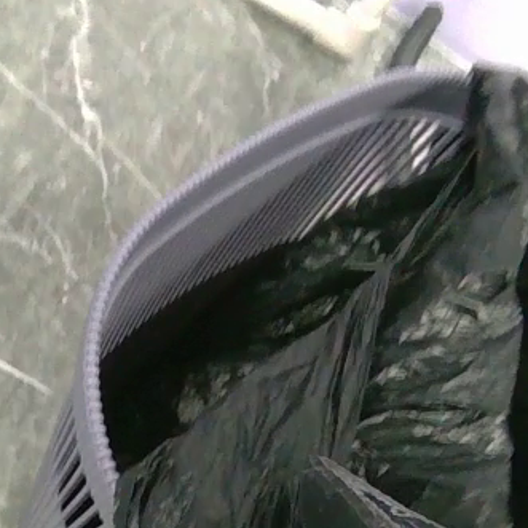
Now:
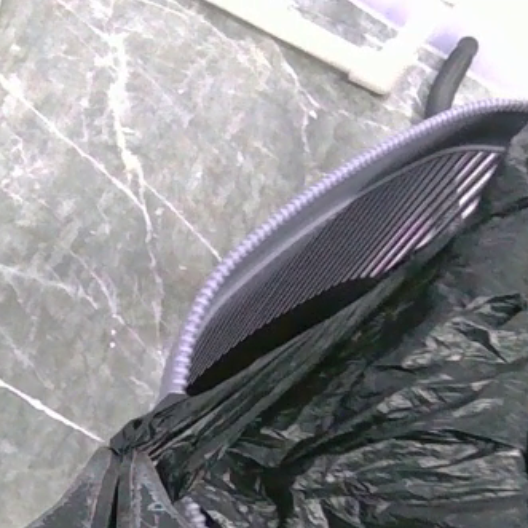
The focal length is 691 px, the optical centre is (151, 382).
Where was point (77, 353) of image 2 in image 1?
[29, 306]
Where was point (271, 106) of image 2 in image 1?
[234, 65]
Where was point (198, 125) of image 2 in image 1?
[159, 81]
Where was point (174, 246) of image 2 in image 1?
[130, 203]
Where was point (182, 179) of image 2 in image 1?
[141, 136]
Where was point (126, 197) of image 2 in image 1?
[84, 152]
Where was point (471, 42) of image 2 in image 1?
[435, 10]
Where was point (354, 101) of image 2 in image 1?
[317, 64]
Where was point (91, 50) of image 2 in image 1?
out of view
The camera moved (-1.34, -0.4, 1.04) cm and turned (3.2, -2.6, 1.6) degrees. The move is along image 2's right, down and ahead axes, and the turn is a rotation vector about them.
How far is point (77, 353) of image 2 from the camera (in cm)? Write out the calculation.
In image 1: (29, 306)
Lens distortion: small
Without the rotation = (29, 306) rotated by (-3.2, 2.6, -1.6) degrees = (60, 348)
Disparity in x = 60 - 77 = -17 px
Pixels from centre = 60 - 151 = -91 px
Depth = (focal length * move right - pixels from centre * move ahead) / disparity = (691 * (-1.34) - (-91) * 1.04) / (-17) = (-925.94 - (-94.64)) / (-17) = -831.3 / (-17) = 48.9 cm
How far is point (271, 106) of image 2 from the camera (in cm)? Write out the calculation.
In image 1: (234, 65)
Lens distortion: small
Without the rotation = (234, 65) rotated by (-3.2, 2.6, -1.6) degrees = (255, 106)
Disparity in x = 255 - 271 = -16 px
Pixels from centre = 255 - 151 = 104 px
Depth = (focal length * move right - pixels from centre * move ahead) / disparity = (691 * (-1.34) - 104 * 1.04) / (-16) = (-925.94 - 108.16) / (-16) = -1034.1 / (-16) = 64.6 cm
